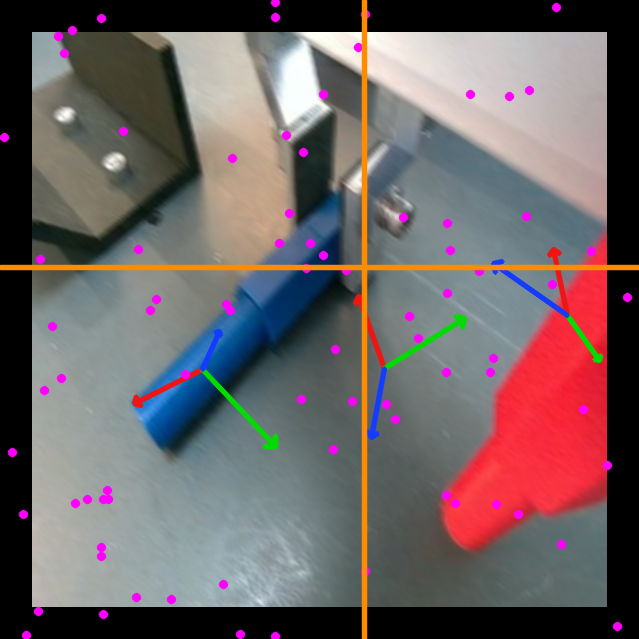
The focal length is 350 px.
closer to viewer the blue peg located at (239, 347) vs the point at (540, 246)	blue peg located at (239, 347)
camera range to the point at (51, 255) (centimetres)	15.9
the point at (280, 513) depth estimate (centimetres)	10.8
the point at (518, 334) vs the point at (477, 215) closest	point at (518, 334)
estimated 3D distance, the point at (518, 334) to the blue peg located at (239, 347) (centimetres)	10.8
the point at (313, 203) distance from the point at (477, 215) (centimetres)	7.9
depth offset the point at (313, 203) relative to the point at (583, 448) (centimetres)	10.5
